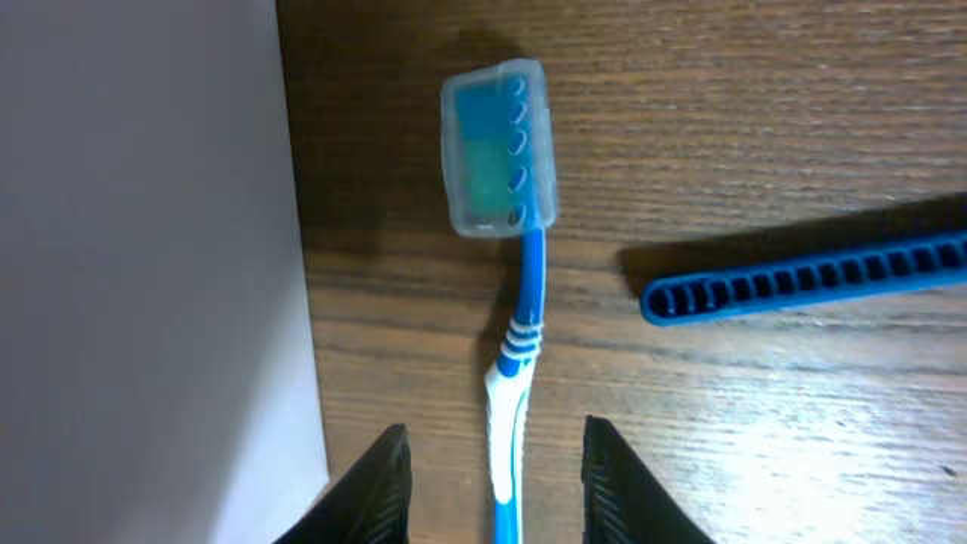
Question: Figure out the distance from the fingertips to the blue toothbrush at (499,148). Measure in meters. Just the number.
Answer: 0.065

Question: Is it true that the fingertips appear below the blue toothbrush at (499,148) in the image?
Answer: yes

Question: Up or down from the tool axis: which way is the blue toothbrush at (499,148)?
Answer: up

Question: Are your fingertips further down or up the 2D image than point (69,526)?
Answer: up

